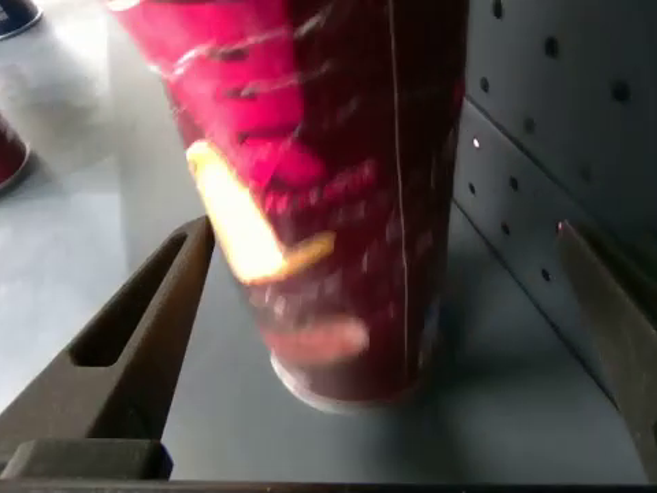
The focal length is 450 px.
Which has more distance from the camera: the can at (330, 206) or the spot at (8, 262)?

The farther one is the spot at (8, 262).

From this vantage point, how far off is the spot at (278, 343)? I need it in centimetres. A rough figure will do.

Approximately 13 cm.

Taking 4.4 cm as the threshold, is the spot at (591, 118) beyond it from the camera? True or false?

true

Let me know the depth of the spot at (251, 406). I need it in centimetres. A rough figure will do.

The depth is 18 cm.

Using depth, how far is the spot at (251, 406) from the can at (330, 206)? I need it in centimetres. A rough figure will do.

It's about 12 cm.

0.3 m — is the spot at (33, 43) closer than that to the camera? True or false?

false

